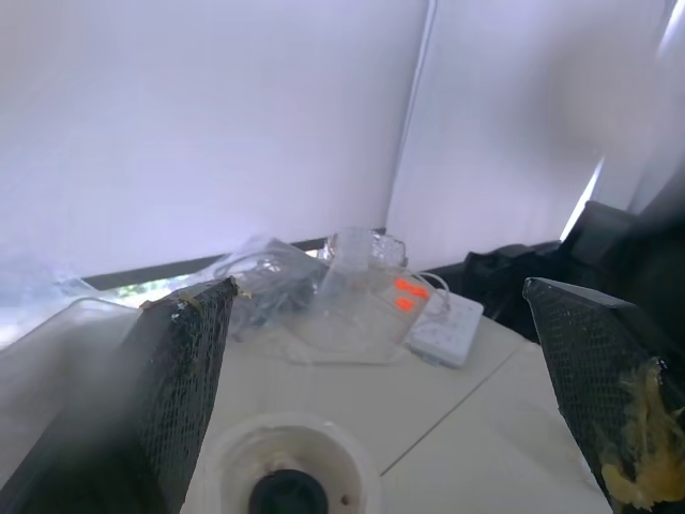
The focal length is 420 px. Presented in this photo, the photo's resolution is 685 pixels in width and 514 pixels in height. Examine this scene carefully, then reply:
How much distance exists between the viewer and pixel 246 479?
0.778ft

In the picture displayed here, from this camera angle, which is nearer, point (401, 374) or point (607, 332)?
point (607, 332)

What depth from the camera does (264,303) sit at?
612 mm

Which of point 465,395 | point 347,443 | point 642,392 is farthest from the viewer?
point 465,395

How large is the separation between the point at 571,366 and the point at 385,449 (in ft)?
1.33

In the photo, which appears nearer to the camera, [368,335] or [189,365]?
[189,365]

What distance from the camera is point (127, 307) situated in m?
0.51

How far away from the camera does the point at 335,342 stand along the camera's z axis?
1.954 feet

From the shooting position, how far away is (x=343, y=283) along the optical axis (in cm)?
60.4

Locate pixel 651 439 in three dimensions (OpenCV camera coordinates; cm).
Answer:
(4.7, 2.8, 6.3)

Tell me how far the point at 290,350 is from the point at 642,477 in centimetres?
51.9

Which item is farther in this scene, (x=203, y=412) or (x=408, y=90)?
(x=408, y=90)

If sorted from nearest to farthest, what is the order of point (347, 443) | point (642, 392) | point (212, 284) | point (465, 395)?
point (642, 392) < point (212, 284) < point (347, 443) < point (465, 395)

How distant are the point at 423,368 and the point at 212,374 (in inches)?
20.98

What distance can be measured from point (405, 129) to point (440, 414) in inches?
31.56

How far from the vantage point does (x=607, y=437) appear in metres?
0.07

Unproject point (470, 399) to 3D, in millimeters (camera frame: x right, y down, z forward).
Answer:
(168, 184, 544)

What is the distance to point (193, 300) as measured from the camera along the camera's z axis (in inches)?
3.20

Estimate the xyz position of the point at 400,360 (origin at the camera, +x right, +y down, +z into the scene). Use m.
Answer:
(0.084, 0.143, 0.591)

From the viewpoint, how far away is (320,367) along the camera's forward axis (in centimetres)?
54.3

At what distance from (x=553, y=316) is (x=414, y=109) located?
1077 mm

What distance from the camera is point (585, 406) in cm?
7.9
